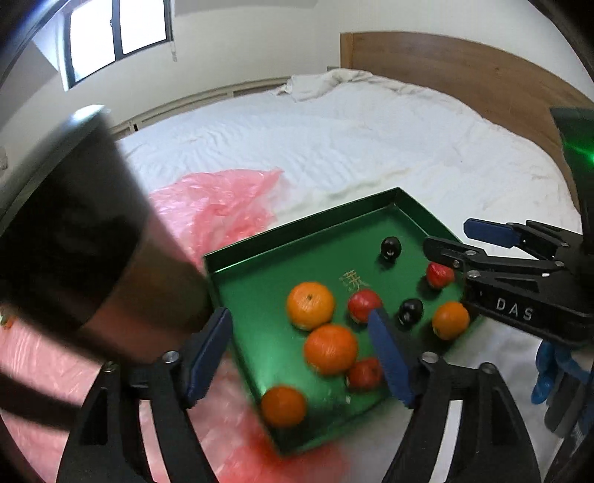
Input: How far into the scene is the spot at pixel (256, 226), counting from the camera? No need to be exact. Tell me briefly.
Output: Maybe 30 centimeters.
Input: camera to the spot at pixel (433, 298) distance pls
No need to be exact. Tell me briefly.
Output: It's 23 centimeters away.
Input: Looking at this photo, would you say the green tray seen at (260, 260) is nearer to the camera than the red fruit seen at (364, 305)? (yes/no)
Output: no
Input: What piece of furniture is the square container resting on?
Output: The container is resting on a bed.
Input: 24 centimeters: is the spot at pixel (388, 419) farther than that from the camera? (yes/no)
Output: no
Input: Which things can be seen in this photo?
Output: In view are a green tray holding orange, red and black round items, a bed with white bedding and a wooden headboard, crumpled pink plastic, a window, black gripper parts with blue pads, and a blue glove.
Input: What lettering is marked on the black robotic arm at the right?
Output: The white letters "DAS" are marked on it.
